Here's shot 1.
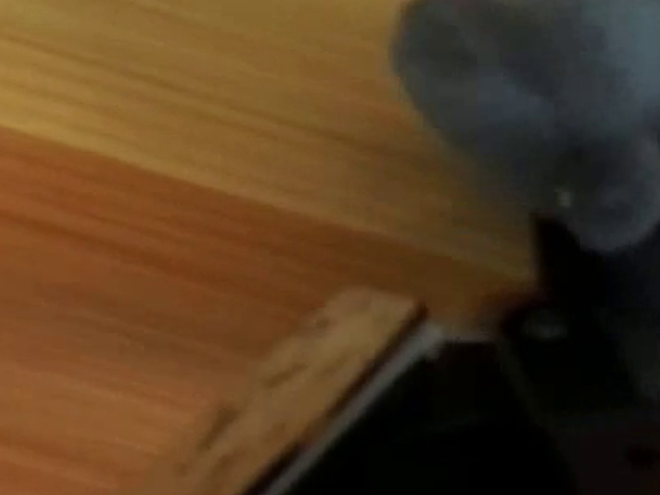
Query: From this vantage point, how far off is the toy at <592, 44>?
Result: That's 129 mm.
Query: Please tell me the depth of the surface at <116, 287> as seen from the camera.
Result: That's 179 mm.
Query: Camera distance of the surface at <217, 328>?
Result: 179 mm or so.
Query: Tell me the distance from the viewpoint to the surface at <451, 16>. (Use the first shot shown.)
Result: Close to 133 mm.
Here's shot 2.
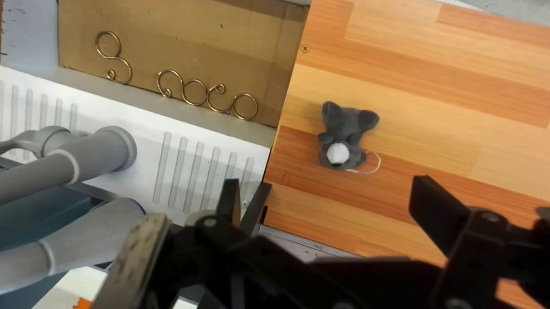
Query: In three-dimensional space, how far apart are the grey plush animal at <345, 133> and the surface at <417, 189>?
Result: ~134 mm
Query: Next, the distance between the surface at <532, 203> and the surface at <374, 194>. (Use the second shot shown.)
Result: Approximately 137 mm.
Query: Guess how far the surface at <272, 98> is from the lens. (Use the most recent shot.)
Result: About 415 mm.
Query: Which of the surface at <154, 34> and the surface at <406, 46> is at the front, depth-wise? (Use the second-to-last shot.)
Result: Closer: the surface at <406, 46>
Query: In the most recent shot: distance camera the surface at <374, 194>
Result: About 306 mm from the camera.
